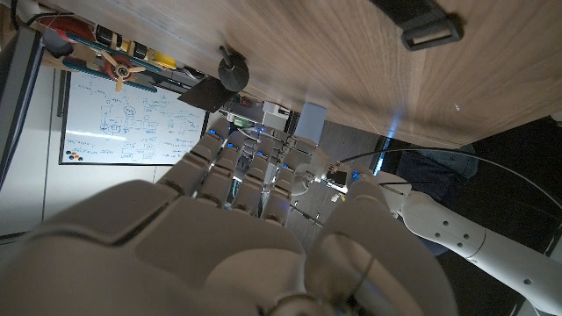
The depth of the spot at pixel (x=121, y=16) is 0.3 m.
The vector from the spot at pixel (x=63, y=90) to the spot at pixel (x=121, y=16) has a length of 1.8 m.
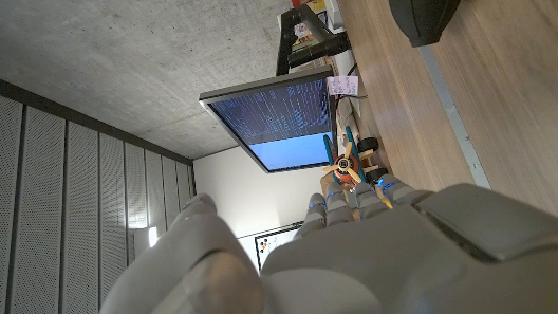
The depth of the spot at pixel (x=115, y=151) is 1.8 m.
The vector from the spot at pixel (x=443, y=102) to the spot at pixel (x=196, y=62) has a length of 1.4 m.
